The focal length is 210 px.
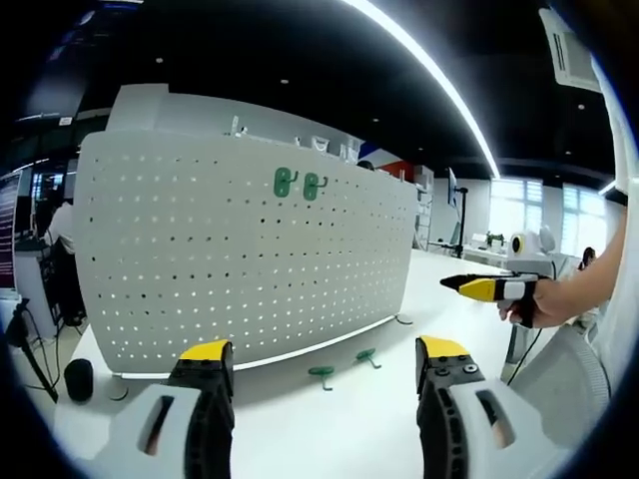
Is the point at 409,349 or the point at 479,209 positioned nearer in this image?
the point at 409,349

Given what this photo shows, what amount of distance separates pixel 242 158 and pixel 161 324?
26.6 cm

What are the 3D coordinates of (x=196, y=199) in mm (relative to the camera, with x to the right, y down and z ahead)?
(-162, -57, 234)

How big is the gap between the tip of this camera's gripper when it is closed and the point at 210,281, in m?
0.207

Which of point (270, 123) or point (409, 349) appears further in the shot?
point (270, 123)

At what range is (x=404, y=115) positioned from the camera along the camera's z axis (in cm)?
272.4

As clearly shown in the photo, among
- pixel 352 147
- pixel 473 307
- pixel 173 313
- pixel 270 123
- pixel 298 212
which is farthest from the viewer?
pixel 352 147

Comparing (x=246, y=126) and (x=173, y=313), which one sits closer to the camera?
(x=173, y=313)

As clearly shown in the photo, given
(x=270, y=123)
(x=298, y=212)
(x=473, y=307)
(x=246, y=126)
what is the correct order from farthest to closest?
(x=270, y=123) → (x=246, y=126) → (x=473, y=307) → (x=298, y=212)

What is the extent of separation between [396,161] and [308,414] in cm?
495.6

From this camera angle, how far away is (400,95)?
2232 mm

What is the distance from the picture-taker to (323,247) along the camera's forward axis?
369 mm

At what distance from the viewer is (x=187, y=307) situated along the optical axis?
24.5 centimetres

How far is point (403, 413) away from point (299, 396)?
0.544 feet

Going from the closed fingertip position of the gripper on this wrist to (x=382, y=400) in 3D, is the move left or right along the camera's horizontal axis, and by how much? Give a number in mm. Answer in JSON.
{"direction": "right", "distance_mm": 99}

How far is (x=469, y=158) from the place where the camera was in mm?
3746

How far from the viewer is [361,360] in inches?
14.53

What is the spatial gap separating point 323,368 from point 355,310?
0.167 meters

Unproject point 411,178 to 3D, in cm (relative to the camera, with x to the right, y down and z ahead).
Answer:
(217.2, -158.8, 463.7)

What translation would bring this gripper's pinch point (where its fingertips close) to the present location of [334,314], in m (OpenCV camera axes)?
(0.028, 0.096, 0.292)

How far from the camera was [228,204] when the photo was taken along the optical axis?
0.857ft

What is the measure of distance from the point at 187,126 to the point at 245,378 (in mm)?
2891

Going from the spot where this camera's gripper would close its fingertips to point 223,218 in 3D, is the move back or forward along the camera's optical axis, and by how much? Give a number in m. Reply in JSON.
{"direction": "forward", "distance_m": 0.136}

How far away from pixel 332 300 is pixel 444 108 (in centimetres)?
338.4

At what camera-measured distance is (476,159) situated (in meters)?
3.682

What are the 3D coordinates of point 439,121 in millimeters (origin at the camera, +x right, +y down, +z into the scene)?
(1946, -2027, 2672)

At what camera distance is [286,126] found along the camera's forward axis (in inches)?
109.31
